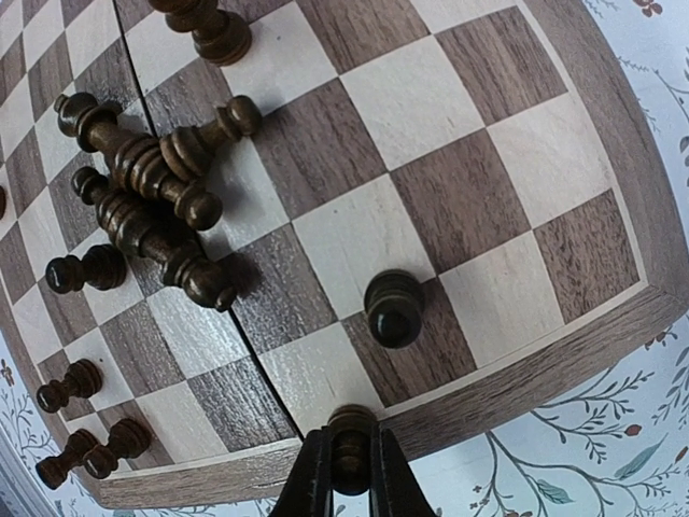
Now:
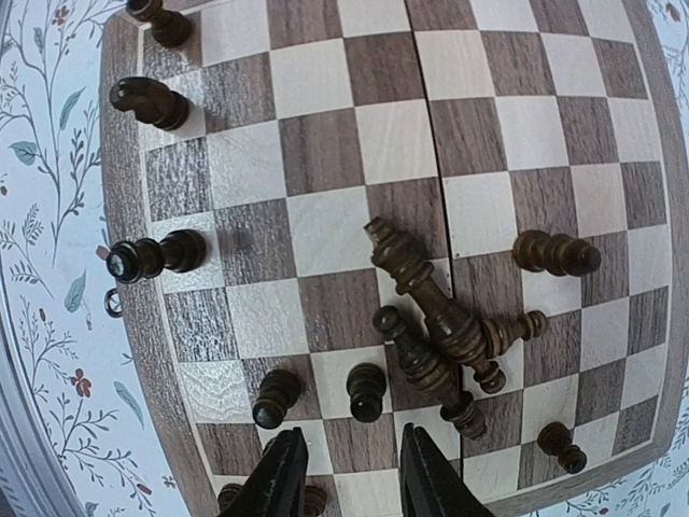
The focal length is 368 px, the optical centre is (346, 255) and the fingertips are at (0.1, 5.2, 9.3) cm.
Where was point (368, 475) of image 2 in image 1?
[164, 395]
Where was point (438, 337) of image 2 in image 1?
[113, 174]
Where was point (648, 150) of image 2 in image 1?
out of view
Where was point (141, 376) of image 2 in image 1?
[1, 328]
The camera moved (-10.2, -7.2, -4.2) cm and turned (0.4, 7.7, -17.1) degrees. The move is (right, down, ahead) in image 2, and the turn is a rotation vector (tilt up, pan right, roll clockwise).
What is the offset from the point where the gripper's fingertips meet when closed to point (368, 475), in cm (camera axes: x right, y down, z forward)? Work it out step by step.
Match in image 1: (164, 395)
Lens distortion: too large to triangulate
Depth by eye ≈ 14.6 cm
Right of the camera ≈ 1.0 cm
Down from the camera ≈ 9.9 cm
Offset = (right, down, depth) - fingertips = (1.0, 9.9, 14.6) - (0.1, 5.2, 9.3) = (0.9, 4.7, 5.3) cm
Is that point where the fingertips would close? no
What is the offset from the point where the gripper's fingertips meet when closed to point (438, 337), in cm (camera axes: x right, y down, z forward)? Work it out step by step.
Match in image 1: (113, 174)
Lens distortion: too large to triangulate
Depth by eye ≈ 12.4 cm
Right of the camera ≈ 3.2 cm
Down from the camera ≈ 2.9 cm
Offset = (right, down, depth) - fingertips = (3.2, 2.9, 12.4) - (0.1, 5.2, 9.3) = (3.1, -2.3, 3.1) cm
Is that point where the fingertips would close? no
